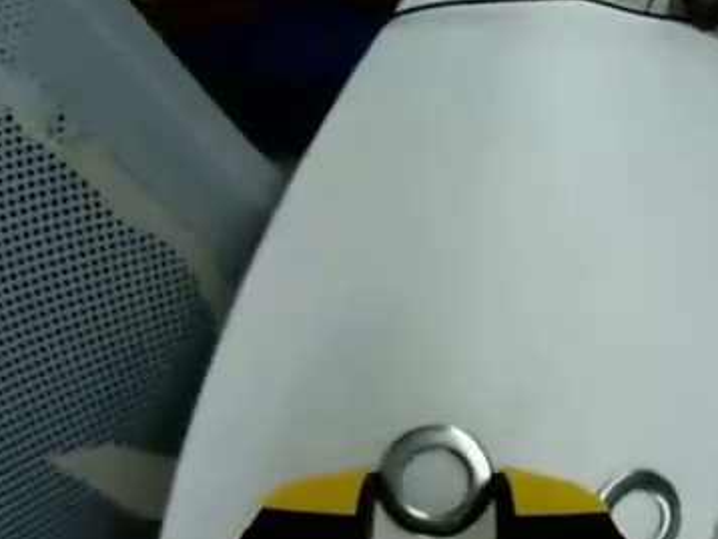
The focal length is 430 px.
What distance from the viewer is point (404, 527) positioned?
4.40 inches

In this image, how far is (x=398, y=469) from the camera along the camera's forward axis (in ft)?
0.391

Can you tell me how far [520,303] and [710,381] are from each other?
0.083 meters

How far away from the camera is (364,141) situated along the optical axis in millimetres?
187

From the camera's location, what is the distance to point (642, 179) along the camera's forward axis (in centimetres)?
15.7

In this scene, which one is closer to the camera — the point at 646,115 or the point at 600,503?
the point at 600,503

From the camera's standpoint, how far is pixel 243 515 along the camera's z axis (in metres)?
0.122

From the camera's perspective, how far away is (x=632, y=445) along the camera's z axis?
0.111 metres

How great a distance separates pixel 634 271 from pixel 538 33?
166 mm

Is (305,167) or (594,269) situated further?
(305,167)

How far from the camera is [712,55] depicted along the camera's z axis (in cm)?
19.9

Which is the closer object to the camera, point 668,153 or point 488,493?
point 488,493

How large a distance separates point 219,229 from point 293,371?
71mm

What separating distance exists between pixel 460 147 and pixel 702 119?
15.1 centimetres

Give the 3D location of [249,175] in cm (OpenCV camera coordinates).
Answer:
(-4.7, -4.0, 17.4)

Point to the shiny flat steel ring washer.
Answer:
(438, 441)

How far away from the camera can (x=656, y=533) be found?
0.094m

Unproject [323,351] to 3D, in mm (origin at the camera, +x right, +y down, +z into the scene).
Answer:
(-12, 28, 145)
